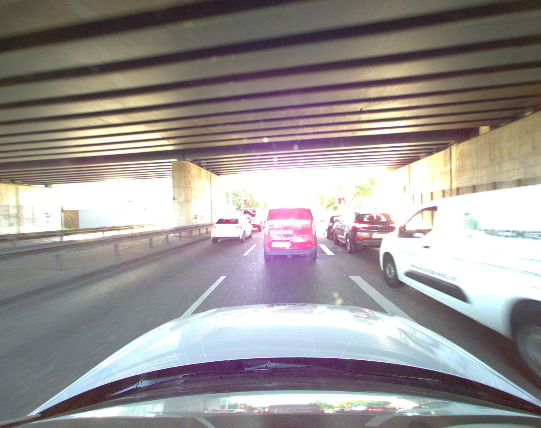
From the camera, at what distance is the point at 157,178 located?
79.9 ft

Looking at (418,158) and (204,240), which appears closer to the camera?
(204,240)

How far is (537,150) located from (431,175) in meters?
5.95

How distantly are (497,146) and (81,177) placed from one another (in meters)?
29.8

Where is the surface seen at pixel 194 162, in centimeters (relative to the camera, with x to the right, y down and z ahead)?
(-529, -355, 1688)

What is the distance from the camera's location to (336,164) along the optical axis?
59.9 feet

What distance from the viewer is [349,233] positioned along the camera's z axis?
27.8 feet

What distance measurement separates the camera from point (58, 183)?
27140 mm

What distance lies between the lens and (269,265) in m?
7.19

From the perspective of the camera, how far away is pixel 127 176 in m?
22.8

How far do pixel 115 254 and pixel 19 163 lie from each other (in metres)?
18.2

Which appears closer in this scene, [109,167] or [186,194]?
[186,194]

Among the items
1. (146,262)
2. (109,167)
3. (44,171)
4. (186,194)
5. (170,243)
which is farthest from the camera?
(44,171)

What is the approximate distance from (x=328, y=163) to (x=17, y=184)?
1173 inches

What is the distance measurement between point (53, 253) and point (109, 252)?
373 centimetres

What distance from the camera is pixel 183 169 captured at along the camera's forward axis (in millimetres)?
15118

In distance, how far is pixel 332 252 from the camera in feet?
29.6

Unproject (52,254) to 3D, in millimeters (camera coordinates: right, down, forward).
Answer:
(-4952, 917, 5660)

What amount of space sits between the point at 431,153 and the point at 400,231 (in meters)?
14.3

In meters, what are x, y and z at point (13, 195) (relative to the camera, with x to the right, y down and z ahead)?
(-24.10, -1.75, 23.56)

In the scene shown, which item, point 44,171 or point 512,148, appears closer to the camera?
point 512,148

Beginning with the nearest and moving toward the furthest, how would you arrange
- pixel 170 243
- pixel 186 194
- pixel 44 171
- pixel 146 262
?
pixel 146 262 < pixel 170 243 < pixel 186 194 < pixel 44 171

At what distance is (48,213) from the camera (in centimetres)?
2675
